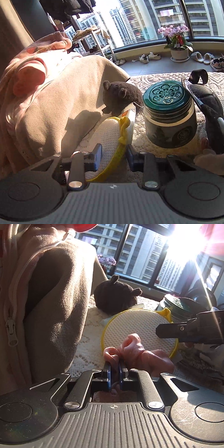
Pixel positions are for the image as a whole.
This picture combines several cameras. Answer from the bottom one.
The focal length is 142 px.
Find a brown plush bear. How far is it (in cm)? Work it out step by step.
Position in the image: (115, 297)
Endpoints: (106, 313), (123, 283)
Size in the image = √((123 − 106)² + (313 − 283)²) = 34 px
Real size ≈ 6.6 cm
Depth = focal length × real size / size in the image = 142 × 6.6 / 34 = 27.6 cm
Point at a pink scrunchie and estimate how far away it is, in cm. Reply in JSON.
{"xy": [137, 352], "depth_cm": 12.1}
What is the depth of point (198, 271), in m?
2.028
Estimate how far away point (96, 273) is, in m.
0.302
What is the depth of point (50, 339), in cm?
10.7
